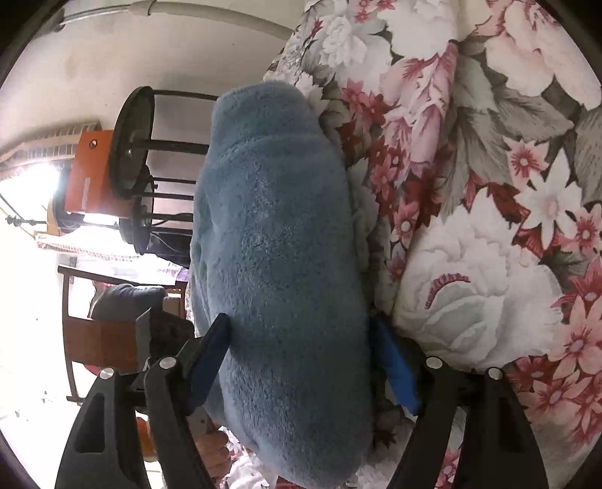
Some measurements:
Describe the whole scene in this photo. A black gripper is around a bundled piece of plush cloth that lies on a flower-patterned cover. The view is tilted sideways, and a room with a wooden chair, an orange box and black metal items shows in the background. Part of a person's hand is visible near the gripper.
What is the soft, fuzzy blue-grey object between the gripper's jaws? It is a folded or rolled piece of plush cloth, like a towel or blanket.
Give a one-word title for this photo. Folding
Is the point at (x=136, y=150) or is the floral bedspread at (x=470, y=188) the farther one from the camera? point at (x=136, y=150)
